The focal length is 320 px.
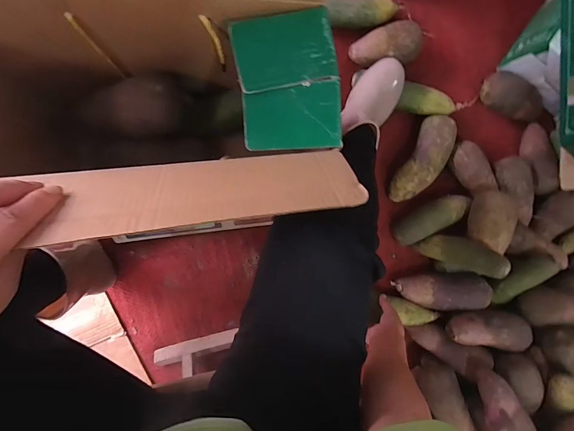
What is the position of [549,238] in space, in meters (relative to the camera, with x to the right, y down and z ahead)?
(0.573, 0.050, 0.687)

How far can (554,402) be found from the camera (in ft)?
1.897

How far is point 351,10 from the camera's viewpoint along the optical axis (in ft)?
2.038

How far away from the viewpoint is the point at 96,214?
23.0 cm

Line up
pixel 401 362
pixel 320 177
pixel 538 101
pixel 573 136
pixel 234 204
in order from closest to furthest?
pixel 234 204
pixel 320 177
pixel 401 362
pixel 573 136
pixel 538 101

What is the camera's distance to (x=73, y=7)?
29.9 centimetres

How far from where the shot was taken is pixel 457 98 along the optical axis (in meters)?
0.697

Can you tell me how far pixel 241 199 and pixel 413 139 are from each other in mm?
560

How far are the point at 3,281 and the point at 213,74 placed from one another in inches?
13.27

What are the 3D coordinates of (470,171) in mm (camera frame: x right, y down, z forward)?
(378, -89, 653)

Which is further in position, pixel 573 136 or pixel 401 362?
pixel 573 136

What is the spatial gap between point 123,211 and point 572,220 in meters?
0.821

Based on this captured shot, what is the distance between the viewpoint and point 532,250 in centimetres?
64.3

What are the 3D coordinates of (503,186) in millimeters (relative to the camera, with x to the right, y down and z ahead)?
(461, -62, 674)

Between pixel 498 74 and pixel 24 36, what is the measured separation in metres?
0.788

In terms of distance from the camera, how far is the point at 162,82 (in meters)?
0.404

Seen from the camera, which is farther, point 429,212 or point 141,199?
point 429,212

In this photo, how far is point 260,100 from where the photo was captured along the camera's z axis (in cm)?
30.7

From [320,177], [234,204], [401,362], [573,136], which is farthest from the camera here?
[573,136]

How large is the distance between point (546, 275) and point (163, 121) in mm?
748

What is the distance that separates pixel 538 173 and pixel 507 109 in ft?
0.500

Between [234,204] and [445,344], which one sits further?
[445,344]

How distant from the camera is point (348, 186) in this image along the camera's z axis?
252 millimetres
